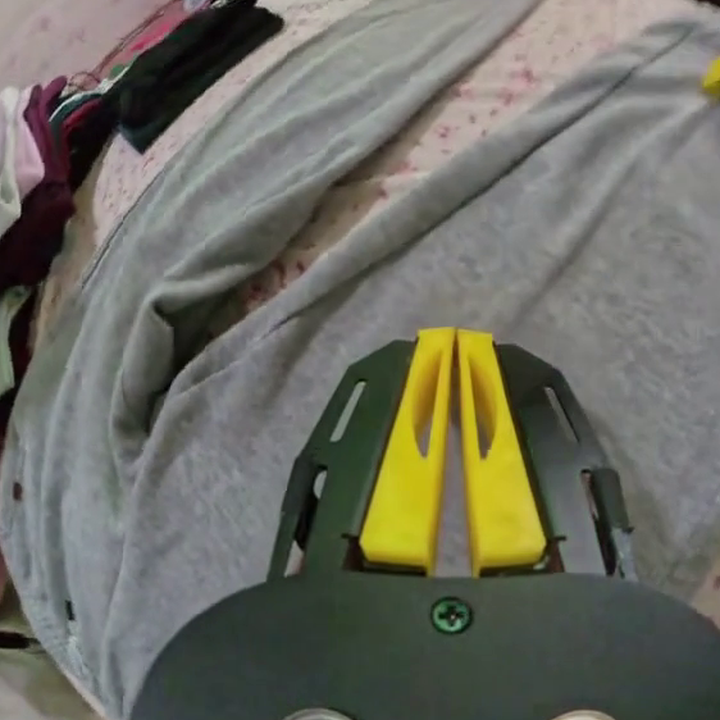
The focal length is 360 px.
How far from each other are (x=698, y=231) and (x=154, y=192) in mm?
519

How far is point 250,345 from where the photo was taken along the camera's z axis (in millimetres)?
239

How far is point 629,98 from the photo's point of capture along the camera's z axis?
19.2 cm

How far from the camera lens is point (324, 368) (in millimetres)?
222

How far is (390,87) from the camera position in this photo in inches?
11.25

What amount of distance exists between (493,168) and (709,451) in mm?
228

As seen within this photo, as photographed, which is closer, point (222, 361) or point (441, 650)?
point (441, 650)

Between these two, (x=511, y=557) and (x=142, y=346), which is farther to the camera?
(x=142, y=346)

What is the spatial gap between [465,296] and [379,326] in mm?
54

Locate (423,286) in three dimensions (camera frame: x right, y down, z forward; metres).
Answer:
(0.037, -0.044, 0.212)

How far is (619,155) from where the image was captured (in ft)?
0.603

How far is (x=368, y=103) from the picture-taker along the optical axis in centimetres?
28.9

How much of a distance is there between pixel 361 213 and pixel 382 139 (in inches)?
2.62

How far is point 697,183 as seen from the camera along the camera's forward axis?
0.156 m

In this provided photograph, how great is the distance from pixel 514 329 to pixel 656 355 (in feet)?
0.277

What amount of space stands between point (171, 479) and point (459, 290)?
0.229 metres

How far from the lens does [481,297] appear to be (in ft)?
0.647

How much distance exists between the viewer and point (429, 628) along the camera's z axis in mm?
47

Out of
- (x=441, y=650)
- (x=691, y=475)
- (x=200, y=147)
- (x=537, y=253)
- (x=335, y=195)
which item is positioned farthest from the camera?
(x=200, y=147)

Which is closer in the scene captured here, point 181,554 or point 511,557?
point 511,557

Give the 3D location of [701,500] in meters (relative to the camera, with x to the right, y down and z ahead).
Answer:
(0.172, 0.081, 0.124)

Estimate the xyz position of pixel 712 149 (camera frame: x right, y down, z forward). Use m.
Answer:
(0.260, -0.165, 0.154)

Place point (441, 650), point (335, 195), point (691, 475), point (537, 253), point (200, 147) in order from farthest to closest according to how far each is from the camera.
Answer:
point (200, 147), point (335, 195), point (537, 253), point (691, 475), point (441, 650)
